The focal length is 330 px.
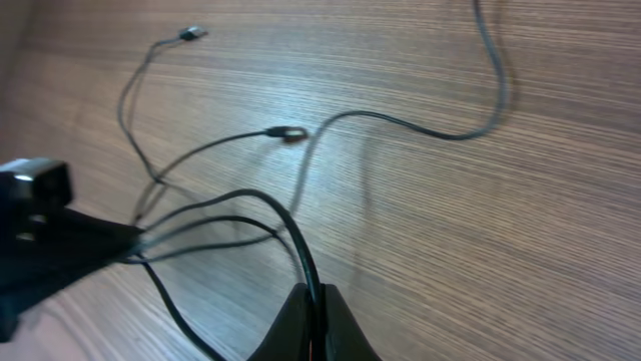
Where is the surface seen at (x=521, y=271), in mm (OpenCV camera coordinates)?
(139, 62, 220)

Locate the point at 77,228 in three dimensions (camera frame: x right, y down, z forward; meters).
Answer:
(-0.170, 0.034, 0.229)

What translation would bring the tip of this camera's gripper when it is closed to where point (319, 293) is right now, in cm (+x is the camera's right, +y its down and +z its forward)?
(0.1, -0.3, -0.4)

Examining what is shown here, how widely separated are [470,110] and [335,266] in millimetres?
165

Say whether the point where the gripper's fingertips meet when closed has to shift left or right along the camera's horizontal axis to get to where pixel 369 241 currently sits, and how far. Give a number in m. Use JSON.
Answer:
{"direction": "right", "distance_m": 0.043}

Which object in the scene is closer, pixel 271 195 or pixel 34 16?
pixel 271 195

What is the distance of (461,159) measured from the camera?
0.25m

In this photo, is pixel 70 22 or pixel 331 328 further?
pixel 70 22

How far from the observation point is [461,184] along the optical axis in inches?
9.61

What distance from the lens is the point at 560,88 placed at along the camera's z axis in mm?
227

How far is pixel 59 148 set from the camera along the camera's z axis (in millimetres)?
477

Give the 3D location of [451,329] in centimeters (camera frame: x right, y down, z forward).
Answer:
(9.6, 10.7, 23.1)

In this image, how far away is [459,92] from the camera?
0.837ft

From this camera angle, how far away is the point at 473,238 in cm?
23.5

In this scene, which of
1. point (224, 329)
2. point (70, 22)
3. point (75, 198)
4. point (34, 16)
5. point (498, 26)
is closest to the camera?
point (498, 26)

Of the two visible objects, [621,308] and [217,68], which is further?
[217,68]

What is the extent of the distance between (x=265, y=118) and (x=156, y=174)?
0.16 meters

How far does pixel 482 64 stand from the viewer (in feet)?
0.82

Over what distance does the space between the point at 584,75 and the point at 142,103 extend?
1.481 ft

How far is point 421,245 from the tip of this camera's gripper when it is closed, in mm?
174

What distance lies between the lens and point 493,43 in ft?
0.82

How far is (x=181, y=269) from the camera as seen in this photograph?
0.34 meters

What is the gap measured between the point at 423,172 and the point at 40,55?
65.6 centimetres

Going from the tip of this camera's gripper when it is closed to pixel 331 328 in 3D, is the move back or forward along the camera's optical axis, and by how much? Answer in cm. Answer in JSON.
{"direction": "back", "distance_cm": 2.9}

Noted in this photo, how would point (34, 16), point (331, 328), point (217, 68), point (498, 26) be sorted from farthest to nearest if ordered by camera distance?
point (34, 16) > point (217, 68) > point (498, 26) > point (331, 328)

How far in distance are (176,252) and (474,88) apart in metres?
0.33

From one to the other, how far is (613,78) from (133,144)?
0.47 metres
